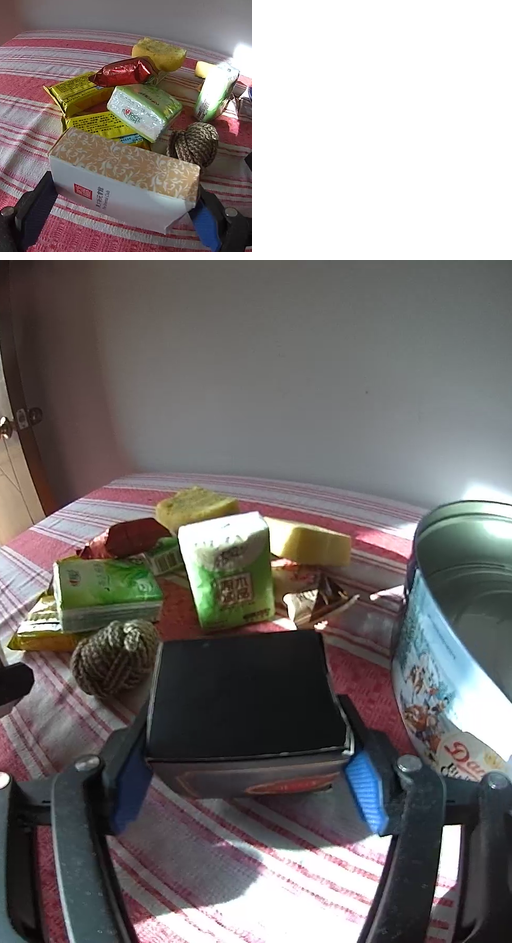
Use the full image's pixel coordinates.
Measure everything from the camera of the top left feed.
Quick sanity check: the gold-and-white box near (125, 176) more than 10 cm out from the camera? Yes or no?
no
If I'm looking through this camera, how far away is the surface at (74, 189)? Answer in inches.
approximately 3.6 in
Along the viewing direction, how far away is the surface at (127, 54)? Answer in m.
approximately 0.327 m
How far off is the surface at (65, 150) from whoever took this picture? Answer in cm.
approximately 8.3 cm
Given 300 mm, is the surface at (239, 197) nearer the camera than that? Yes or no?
yes
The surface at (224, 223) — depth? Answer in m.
approximately 0.063 m
